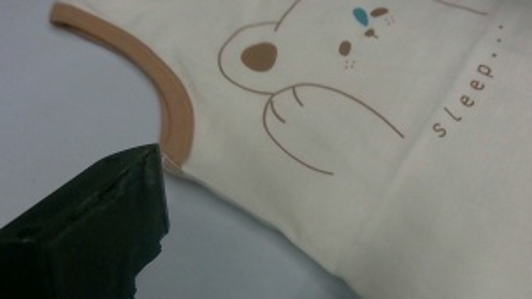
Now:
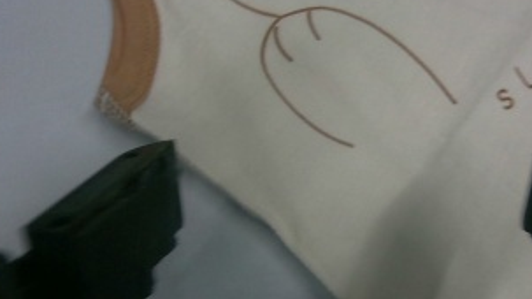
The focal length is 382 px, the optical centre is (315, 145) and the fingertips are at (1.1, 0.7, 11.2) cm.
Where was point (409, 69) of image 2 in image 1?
[368, 118]
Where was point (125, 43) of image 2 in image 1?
[171, 123]
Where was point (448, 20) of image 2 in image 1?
[393, 81]
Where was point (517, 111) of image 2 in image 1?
[449, 137]
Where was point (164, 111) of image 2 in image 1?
[202, 163]
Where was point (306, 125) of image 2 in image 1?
[299, 163]
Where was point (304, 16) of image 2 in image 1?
[291, 91]
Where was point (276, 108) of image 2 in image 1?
[277, 154]
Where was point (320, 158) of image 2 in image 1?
[310, 184]
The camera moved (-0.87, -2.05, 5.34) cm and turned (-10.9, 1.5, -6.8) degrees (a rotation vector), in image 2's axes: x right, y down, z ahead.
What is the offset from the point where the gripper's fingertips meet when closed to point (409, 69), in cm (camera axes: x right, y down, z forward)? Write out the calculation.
Same point in image 1: (368, 118)
Lens distortion: small
Corrected for the turn = (368, 118) rotated by (10.9, -1.5, 6.8) degrees = (367, 50)
Disparity in x = 367 − 409 = -42 px
Pixels from centre = 367 − 315 = 52 px
Depth = (focal length × move right − pixels from centre × move ahead) ÷ disparity = (382 × (-0.87) − 52 × 5.34) ÷ (-42) = (-332.34 − 277.68) ÷ (-42) = -610.02 ÷ (-42) = 14.5 cm
Right of the camera = (x − centre x) × depth ÷ focal length = (409 − 315) × 14.5 ÷ 382 = 3.6 cm
Down from the camera = (y − centre y) × depth ÷ focal length = (69 − 145) × 14.5 ÷ 382 = -2.9 cm
Offset = (right, down, depth) − fingertips = (3.6, -2.9, 14.5) − (1.1, 0.7, 11.2) = (2.5, -3.6, 3.3) cm
Would the fingertips close on that exact spot? no
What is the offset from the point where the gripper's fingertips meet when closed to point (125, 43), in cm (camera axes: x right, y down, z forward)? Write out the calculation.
Same point in image 1: (171, 123)
Lens distortion: small
Corrected for the turn = (171, 123) rotated by (10.9, -1.5, 6.8) degrees = (162, 29)
Disparity in x = 162 − 125 = 37 px
Pixels from centre = 162 − 315 = -153 px
Depth = (focal length × move right − pixels from centre × move ahead) ÷ disparity = (382 × (-0.87) − (-153) × 5.34) ÷ 37 = (-332.34 − (-817.02)) ÷ 37 = 484.68 ÷ 37 = 13.1 cm
Right of the camera = (x − centre x) × depth ÷ focal length = (125 − 315) × 13.1 ÷ 382 = -6.5 cm
Down from the camera = (y − centre y) × depth ÷ focal length = (43 − 145) × 13.1 ÷ 382 = -3.5 cm
Offset = (right, down, depth) − fingertips = (-6.5, -3.5, 13.1) − (1.1, 0.7, 11.2) = (-7.6, -4.2, 1.9) cm
Would the fingertips close on that exact spot? no
